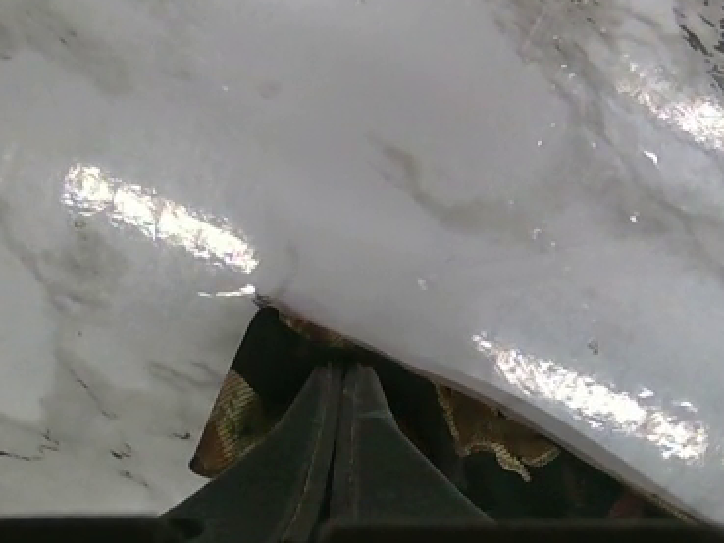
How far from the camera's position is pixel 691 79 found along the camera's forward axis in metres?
0.137

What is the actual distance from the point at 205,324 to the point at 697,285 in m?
0.097

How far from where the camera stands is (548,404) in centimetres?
15.7

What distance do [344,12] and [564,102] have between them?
0.042 m

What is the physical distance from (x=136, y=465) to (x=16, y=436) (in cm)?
2.6

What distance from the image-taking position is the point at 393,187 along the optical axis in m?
0.144

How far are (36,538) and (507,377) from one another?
13.0 cm

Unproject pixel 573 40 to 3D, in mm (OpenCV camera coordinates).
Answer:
(37, -41, 136)

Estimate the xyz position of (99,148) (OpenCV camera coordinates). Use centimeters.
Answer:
(-4.9, -2.3, 14.3)

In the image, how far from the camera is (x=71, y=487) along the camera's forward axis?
166mm

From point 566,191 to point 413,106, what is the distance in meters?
0.033

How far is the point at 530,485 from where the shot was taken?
0.161 metres

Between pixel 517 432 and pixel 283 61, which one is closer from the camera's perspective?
pixel 283 61

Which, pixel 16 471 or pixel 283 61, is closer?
pixel 283 61

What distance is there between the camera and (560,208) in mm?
145

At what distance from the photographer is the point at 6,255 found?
150mm

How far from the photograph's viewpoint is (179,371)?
0.157 m

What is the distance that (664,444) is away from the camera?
15.9 centimetres

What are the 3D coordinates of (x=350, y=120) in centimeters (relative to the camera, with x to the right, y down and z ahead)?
(-0.2, -2.7, 14.1)

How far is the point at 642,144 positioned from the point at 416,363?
0.198 feet
